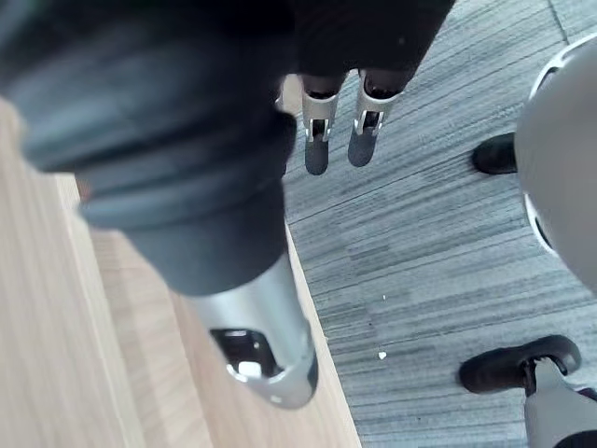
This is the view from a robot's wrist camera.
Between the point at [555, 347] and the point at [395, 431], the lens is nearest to the point at [555, 347].
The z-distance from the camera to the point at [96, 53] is 0.05 m.
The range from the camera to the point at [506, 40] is 0.49 m.
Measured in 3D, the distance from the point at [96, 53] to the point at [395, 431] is 0.75 m.
